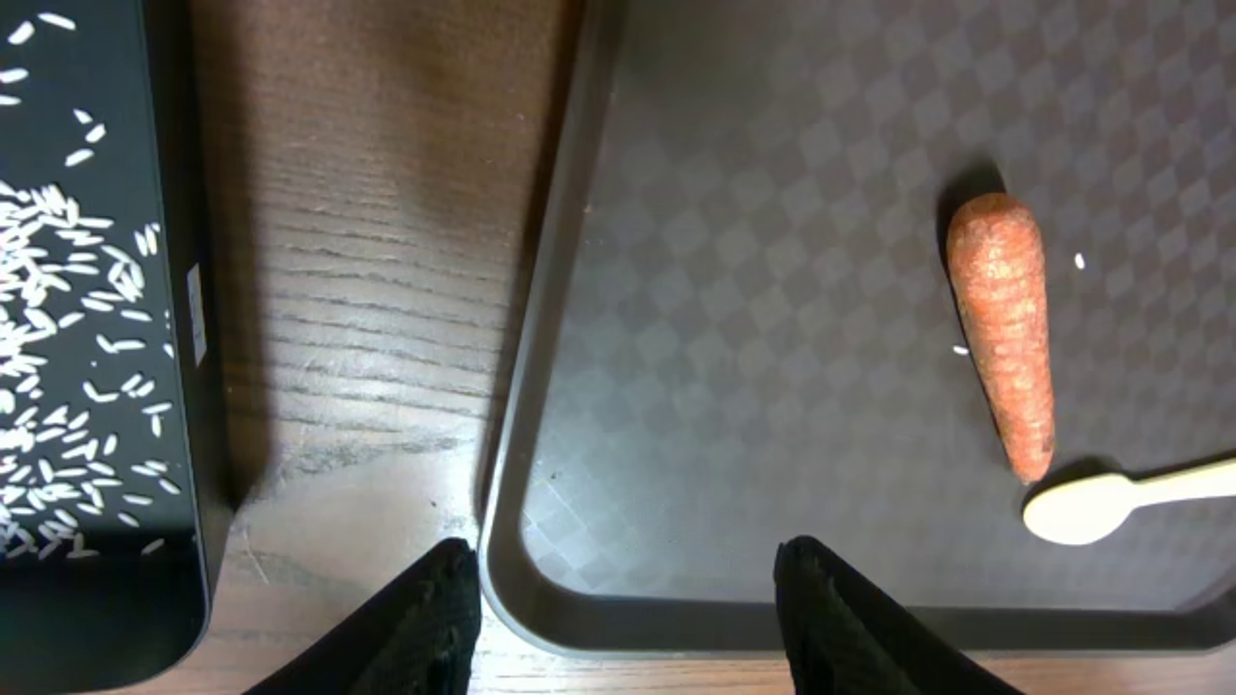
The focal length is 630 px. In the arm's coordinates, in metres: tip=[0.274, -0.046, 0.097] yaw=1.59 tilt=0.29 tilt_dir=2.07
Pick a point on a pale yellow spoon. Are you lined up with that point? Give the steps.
Pale yellow spoon: pixel (1078, 510)
Where the gripper would land: (534, 357)
Error right in the image ≈ 0.229 m
Error up in the image ≈ -0.086 m
Image right, in the arm's axes = (cos(yaw), sin(yaw)) = (cos(1.59), sin(1.59)) = (-0.019, 1.000)
Image up, in the arm's axes = (-sin(yaw), cos(yaw)) = (-1.000, -0.019)
Move = error right · image right + error up · image up = 0.229 · (-0.019, 1.000) + (-0.086) · (-1.000, -0.019) = (0.082, 0.231) m
Target = tip + move = (0.274, -0.046) + (0.082, 0.231) = (0.356, 0.185) m
Distance to move = √(0.082² + 0.231²) = 0.245 m
Lined up (within 0.02 m)? 0.245 ≥ 0.02, so no
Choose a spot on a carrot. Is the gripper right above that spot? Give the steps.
Carrot: pixel (993, 244)
Where the gripper would land: (534, 357)
Error right in the image ≈ 0.137 m
Error up in the image ≈ 0.033 m
Image right, in the arm's axes = (cos(yaw), sin(yaw)) = (cos(1.59), sin(1.59)) = (-0.019, 1.000)
Image up, in the arm's axes = (-sin(yaw), cos(yaw)) = (-1.000, -0.019)
Move = error right · image right + error up · image up = 0.137 · (-0.019, 1.000) + 0.033 · (-1.000, -0.019) = (-0.036, 0.136) m
Target = tip + move = (0.274, -0.046) + (-0.036, 0.136) = (0.238, 0.090) m
Distance to move = √((-0.036)² + 0.136²) = 0.141 m
Lined up (within 0.02 m)? 0.141 ≥ 0.02, so no
